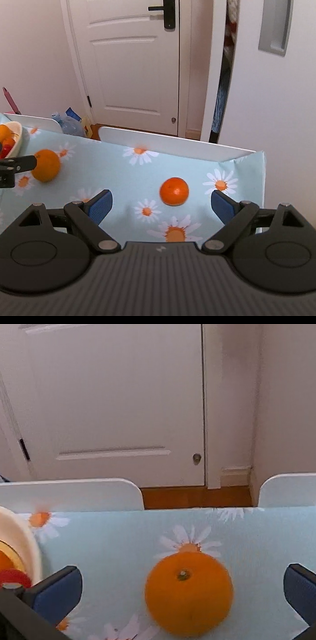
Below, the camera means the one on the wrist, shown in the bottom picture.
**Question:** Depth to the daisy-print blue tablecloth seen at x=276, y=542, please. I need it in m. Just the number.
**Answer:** 0.272

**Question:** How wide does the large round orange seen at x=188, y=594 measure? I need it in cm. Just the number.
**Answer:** 5.8

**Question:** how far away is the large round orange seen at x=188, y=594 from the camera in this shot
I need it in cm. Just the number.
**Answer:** 19.7

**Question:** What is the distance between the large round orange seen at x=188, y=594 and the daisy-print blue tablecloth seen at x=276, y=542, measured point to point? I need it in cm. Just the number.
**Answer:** 10.8

